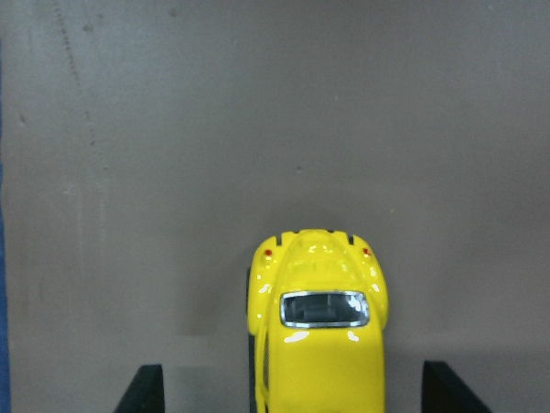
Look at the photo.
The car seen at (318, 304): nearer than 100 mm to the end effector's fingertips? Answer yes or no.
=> Yes.
